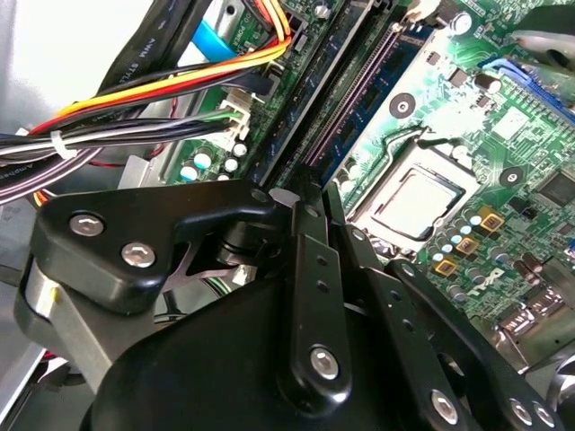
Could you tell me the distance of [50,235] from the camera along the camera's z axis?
2.68 inches

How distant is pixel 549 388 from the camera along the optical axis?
185 mm

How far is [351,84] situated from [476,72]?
5.6cm

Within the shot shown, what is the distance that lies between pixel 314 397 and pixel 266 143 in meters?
0.121

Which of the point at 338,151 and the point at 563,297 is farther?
the point at 563,297

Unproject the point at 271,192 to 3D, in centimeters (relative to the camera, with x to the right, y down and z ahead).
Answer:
(-0.6, -0.8, 13.7)

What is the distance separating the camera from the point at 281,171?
0.169 meters

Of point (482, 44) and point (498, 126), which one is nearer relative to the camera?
point (482, 44)

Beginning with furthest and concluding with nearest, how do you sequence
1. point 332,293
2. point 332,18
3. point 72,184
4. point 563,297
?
point 563,297 > point 72,184 > point 332,18 > point 332,293

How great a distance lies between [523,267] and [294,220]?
0.574 feet

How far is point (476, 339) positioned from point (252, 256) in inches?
2.75

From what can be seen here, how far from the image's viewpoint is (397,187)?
0.589ft

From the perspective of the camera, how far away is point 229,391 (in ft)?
0.199

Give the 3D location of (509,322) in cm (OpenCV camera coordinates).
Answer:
(15.3, 7.5, 24.1)

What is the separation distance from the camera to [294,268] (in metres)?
0.092

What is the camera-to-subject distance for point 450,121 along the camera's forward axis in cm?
16.6

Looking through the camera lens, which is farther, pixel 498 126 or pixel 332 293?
pixel 498 126

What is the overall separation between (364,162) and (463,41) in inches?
2.58

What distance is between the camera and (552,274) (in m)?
0.216

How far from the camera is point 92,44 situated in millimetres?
157

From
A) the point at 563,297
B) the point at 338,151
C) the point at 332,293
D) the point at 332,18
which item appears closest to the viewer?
the point at 332,293

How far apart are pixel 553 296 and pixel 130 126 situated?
0.856 feet

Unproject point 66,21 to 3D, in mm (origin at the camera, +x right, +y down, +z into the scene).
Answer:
(-96, -84, 154)
